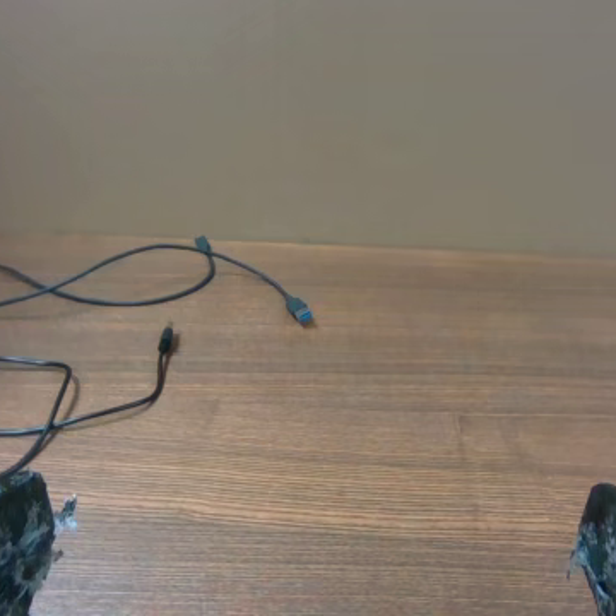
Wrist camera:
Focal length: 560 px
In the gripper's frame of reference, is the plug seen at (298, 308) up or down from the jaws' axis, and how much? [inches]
down 5.6 inches
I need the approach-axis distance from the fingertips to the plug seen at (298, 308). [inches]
14.4 inches
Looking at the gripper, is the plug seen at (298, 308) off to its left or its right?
left
